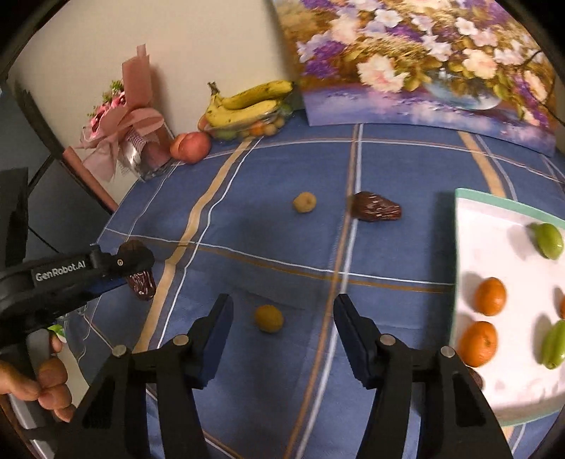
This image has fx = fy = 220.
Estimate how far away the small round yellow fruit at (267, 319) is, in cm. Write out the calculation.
Actual size ≈ 2.7 cm
Edges: (254, 319), (284, 319)
Size in pixels = 284 - 254 = 30 px
Depth = focal length × actual size / size in pixels = 220 × 2.7 / 30 = 19.8 cm
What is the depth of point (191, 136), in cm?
41.9
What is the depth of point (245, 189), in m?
0.32
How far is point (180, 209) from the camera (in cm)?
35.4
